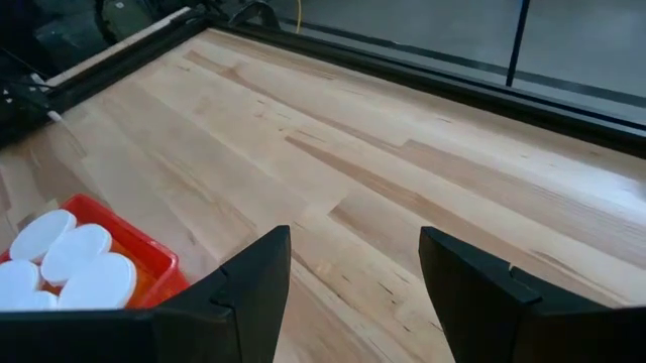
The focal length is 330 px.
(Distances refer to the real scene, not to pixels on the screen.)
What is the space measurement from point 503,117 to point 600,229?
5.21 inches

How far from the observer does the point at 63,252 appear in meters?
0.227

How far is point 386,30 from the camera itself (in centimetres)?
234.8

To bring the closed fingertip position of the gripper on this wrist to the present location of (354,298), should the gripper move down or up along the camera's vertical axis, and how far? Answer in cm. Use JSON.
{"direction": "down", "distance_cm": 6.5}

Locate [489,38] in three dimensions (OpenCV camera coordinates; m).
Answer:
(0.984, -0.883, 2.003)

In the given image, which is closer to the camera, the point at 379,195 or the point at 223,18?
the point at 379,195

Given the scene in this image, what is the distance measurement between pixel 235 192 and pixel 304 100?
0.151m

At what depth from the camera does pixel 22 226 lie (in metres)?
0.367

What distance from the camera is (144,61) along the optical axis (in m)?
0.595

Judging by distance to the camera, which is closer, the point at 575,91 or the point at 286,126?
the point at 286,126

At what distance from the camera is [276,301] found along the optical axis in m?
0.086

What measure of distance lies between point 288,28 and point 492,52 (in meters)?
1.608

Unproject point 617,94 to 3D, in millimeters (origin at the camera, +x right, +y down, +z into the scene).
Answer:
(1317, -402, 1484)

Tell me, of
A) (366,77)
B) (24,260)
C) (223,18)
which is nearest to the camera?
(24,260)

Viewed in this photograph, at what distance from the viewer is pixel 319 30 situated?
258.5 centimetres

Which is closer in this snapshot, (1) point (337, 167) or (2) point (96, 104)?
(1) point (337, 167)

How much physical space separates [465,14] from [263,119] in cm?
238.3

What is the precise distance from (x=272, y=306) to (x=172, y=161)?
353mm

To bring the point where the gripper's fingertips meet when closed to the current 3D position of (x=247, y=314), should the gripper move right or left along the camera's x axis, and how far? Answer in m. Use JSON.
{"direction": "left", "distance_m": 0.027}

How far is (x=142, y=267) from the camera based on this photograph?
249 millimetres

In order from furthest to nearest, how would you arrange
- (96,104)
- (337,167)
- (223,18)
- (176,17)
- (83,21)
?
1. (83,21)
2. (176,17)
3. (223,18)
4. (96,104)
5. (337,167)

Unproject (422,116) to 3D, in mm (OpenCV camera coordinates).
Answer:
(97, -69, 342)

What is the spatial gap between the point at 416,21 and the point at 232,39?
6.990 ft

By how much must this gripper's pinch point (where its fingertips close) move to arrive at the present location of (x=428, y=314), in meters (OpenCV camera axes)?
(0.055, 0.069, 0.107)

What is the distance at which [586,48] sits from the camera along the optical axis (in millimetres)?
1741

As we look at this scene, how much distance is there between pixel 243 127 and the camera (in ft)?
1.307

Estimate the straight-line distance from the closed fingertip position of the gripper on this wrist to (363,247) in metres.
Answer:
0.153
